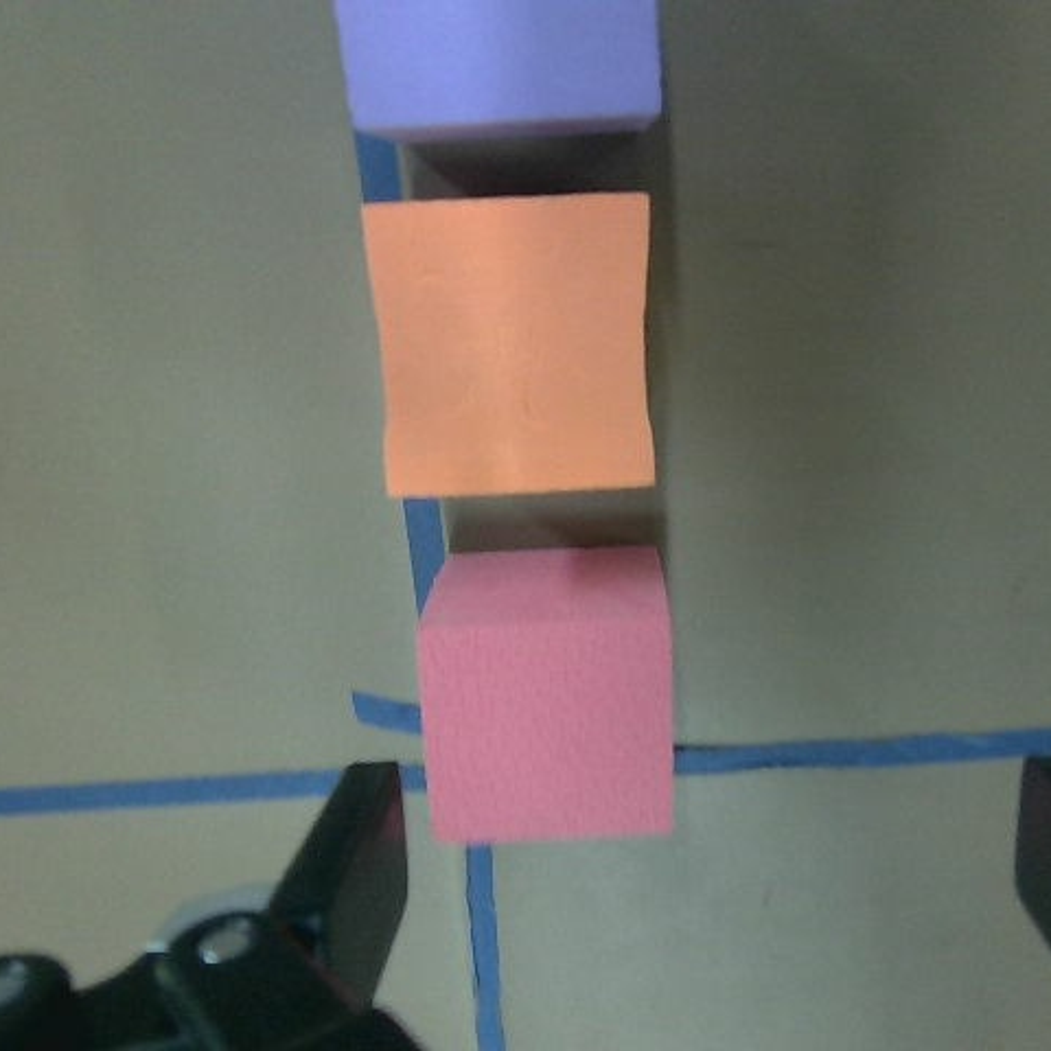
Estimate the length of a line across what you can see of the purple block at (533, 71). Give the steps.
Actual size ~ 5.9 cm
Opposite edges: (347, 71), (657, 71)
Apparent size = 657 - 347 = 310 px
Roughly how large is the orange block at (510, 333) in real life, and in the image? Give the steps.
Actual size ~ 6.0 cm
Opposite edges: (505, 197), (517, 490)
Apparent size = sqrt((517 - 505)**2 + (490 - 197)**2) = 293 px
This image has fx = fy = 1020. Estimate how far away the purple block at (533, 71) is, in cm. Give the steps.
Depth = focal length * actual size / apparent size = 1020 * 5.9 / 310 = 19.4 cm
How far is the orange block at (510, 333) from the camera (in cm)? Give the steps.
Depth = focal length * actual size / apparent size = 1020 * 6.0 / 293 = 20.9 cm
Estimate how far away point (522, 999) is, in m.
0.339
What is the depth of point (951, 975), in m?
0.342
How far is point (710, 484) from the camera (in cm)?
28.7
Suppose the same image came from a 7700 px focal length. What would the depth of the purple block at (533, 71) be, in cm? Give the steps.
Depth = focal length * actual size / apparent size = 7700 * 5.9 / 310 = 146.5 cm
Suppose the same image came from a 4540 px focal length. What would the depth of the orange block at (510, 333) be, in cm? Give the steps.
Depth = focal length * actual size / apparent size = 4540 * 6.0 / 293 = 93.0 cm
